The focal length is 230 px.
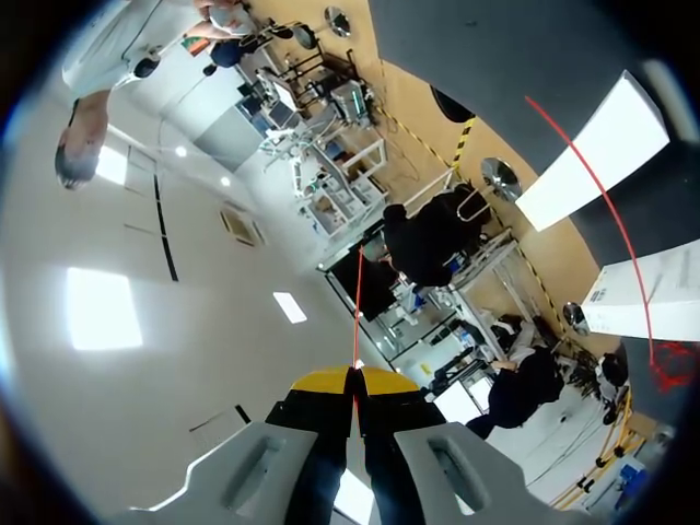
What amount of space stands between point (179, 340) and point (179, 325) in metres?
0.153

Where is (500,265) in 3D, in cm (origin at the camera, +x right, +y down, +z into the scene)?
(153.4, -2.1, 210.5)

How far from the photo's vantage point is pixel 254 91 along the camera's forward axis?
3.539 meters

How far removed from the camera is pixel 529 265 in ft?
5.350

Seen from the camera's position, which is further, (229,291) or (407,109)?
(229,291)

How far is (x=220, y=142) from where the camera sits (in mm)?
4360

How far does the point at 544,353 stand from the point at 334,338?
380.7 centimetres

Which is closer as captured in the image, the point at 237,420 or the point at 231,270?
the point at 237,420

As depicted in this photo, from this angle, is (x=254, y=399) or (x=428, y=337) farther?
(x=428, y=337)

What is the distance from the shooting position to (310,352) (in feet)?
10.636

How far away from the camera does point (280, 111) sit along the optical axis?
6.037 feet

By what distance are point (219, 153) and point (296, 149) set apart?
350.3 cm

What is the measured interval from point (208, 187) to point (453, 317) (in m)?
6.384

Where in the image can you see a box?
(656, 289)

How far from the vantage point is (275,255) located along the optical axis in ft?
15.175

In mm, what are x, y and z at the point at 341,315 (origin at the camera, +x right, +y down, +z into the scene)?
(-352, 1226, 5774)

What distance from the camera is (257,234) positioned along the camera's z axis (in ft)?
14.576

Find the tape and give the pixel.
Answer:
[661,368]

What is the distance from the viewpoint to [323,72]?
1.870 metres
